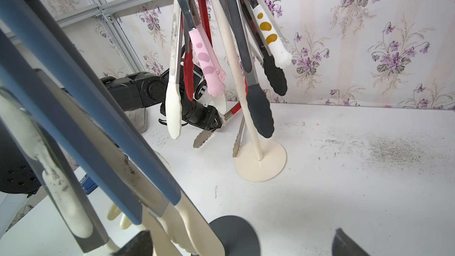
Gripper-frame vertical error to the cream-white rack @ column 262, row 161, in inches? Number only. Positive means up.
-7.5
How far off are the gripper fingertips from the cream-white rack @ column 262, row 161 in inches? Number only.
16.0
